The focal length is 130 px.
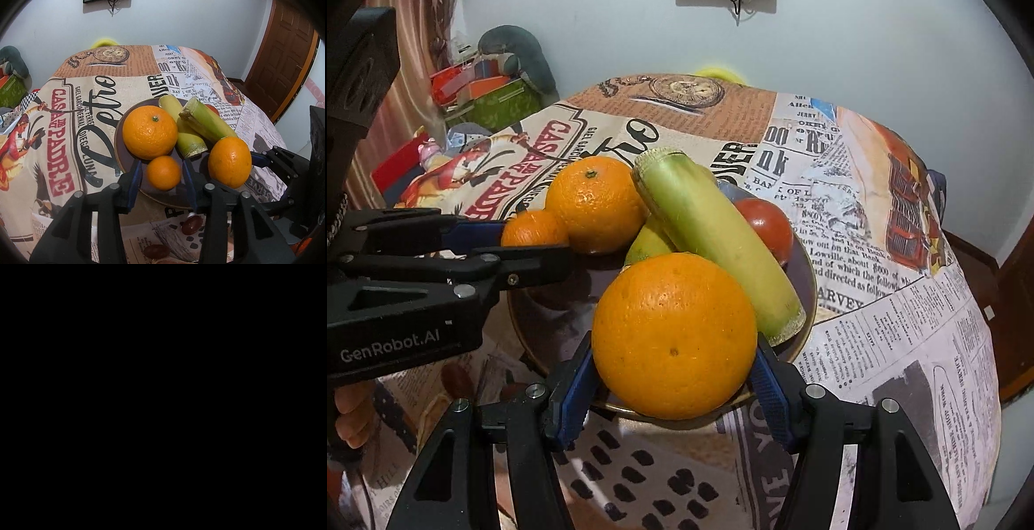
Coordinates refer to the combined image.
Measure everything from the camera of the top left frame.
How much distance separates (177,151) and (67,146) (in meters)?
0.17

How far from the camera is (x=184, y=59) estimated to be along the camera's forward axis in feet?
1.25

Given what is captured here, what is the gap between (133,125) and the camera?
129 mm

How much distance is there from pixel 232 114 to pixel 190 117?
17.7cm

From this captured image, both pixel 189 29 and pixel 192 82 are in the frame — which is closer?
pixel 192 82

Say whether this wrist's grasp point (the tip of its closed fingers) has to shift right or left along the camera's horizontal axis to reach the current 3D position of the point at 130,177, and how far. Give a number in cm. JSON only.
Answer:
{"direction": "left", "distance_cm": 2.4}

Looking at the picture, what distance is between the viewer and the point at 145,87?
0.941ft

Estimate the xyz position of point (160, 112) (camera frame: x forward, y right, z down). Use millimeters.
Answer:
(141, -2, -21)

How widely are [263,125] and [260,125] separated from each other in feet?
0.04

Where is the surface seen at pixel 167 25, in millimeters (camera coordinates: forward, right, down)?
(858, 38, -986)

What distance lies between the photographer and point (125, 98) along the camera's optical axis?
0.25 metres

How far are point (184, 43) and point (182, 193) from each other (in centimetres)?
137.5

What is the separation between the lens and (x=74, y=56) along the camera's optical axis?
0.913 feet

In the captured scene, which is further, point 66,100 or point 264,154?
point 66,100

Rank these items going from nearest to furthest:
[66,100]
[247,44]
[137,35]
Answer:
[66,100] < [137,35] < [247,44]

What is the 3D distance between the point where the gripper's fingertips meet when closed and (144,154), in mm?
22

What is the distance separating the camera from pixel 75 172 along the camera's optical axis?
127 mm

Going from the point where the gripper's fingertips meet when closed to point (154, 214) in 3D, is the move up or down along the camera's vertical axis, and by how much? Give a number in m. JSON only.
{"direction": "down", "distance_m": 0.063}

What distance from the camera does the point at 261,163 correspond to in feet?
0.41

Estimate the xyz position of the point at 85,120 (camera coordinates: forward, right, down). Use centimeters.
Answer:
(18.8, -13.5, -1.8)

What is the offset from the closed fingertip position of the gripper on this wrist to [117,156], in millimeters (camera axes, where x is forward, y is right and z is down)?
(5, -52, -5)

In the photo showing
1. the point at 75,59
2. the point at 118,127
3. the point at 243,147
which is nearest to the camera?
the point at 243,147

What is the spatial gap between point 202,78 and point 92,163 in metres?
0.33

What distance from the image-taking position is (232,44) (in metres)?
1.17

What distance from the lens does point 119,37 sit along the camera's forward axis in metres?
0.83

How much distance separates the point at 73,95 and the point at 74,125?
0.10 metres

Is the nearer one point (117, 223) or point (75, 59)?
point (117, 223)
